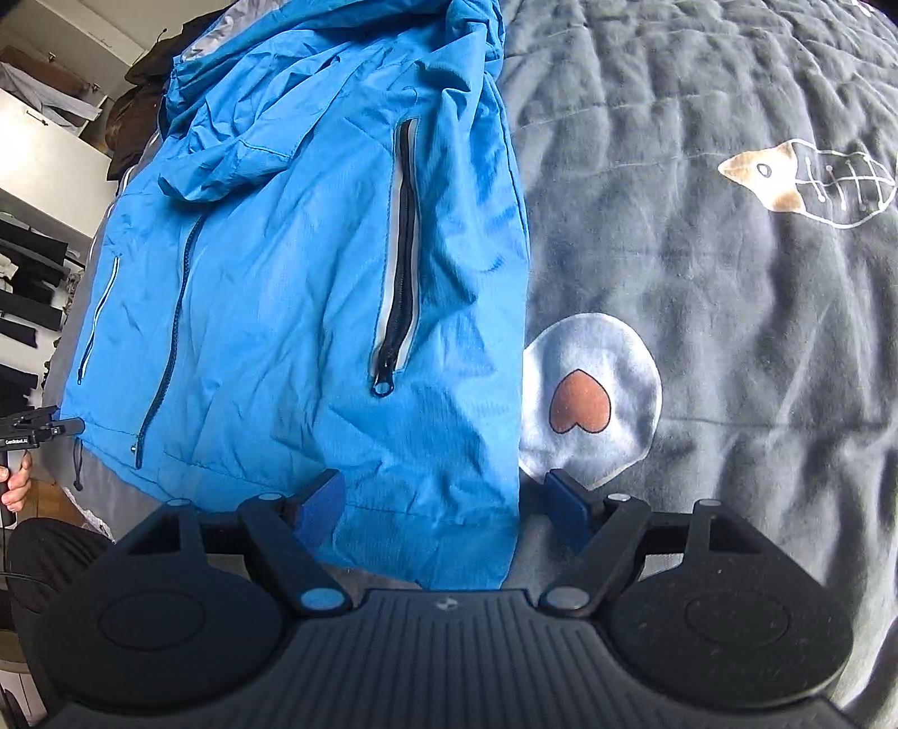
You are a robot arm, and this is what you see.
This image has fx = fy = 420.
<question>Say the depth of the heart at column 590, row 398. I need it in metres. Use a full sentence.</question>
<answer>The heart at column 590, row 398 has a depth from the camera of 0.153 m.</answer>
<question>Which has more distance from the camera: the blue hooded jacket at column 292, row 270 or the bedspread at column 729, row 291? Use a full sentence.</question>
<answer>Of the pair the bedspread at column 729, row 291 and the blue hooded jacket at column 292, row 270, the one farther out is the blue hooded jacket.</answer>
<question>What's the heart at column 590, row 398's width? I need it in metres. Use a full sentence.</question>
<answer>The real width of the heart at column 590, row 398 is roughly 0.023 m.</answer>
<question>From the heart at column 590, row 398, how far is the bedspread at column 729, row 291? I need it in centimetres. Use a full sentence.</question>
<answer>Measured point to point, the heart at column 590, row 398 and the bedspread at column 729, row 291 are 7.5 cm apart.</answer>
